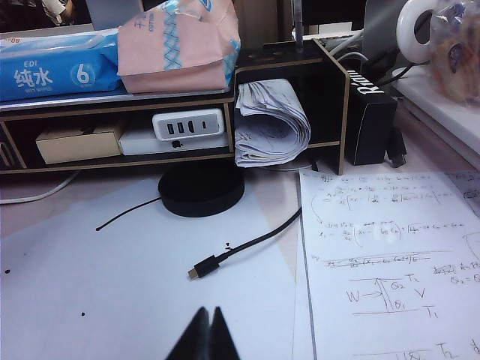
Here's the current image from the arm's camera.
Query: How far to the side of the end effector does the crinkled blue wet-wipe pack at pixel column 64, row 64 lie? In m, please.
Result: 0.181 metres left
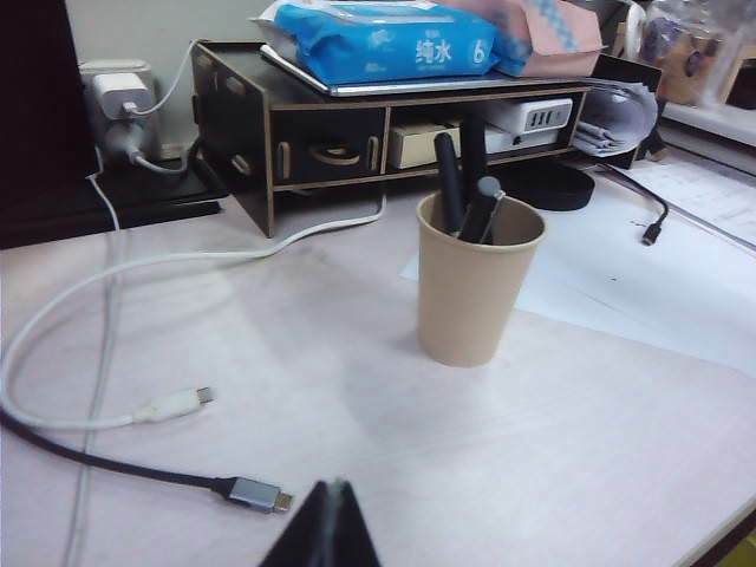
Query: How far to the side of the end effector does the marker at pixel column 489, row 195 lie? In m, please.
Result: 0.055 metres right
